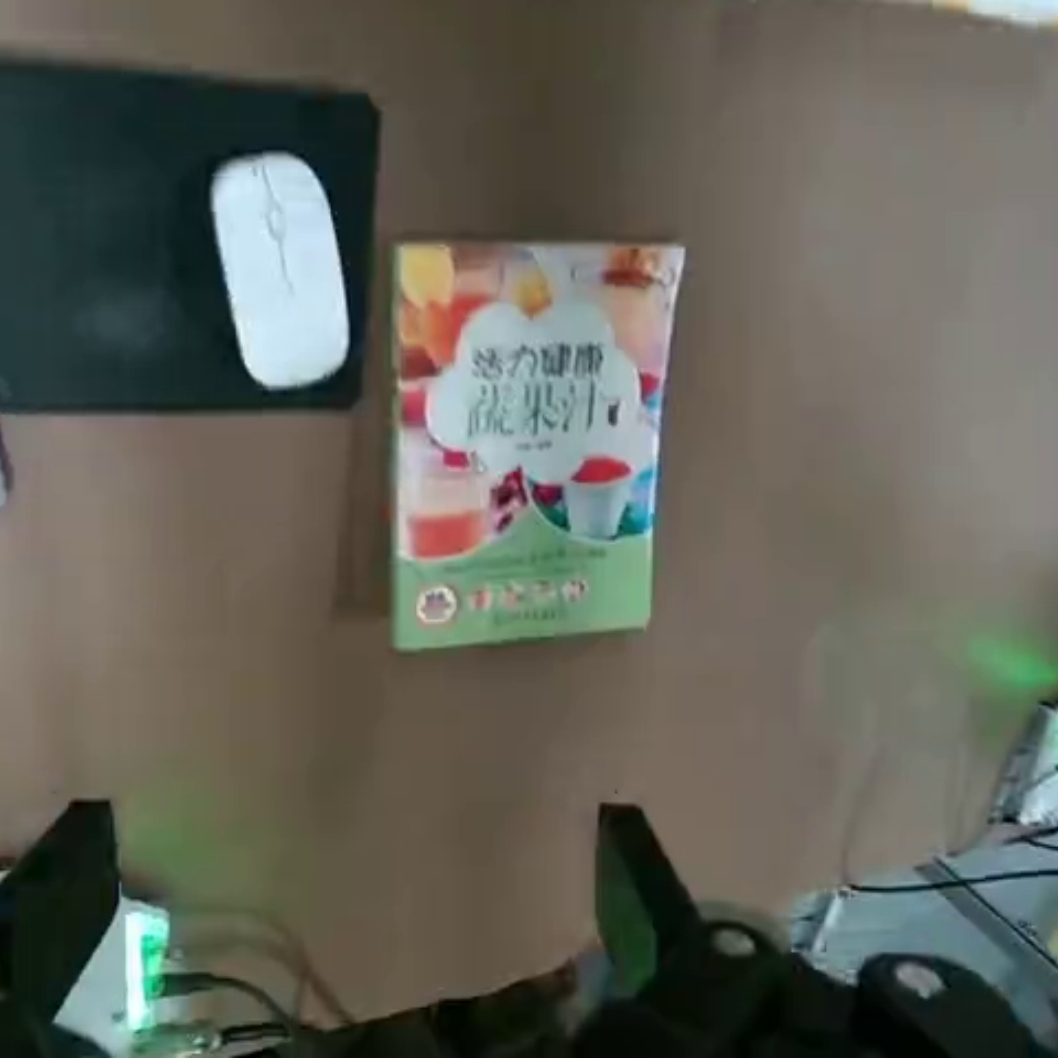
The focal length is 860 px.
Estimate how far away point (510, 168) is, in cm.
46.1
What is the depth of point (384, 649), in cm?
57.1
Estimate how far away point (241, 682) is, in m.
0.546
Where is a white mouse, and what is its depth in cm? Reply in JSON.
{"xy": [274, 221], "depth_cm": 41.2}
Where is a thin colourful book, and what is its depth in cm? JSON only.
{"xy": [527, 342], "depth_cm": 49.4}
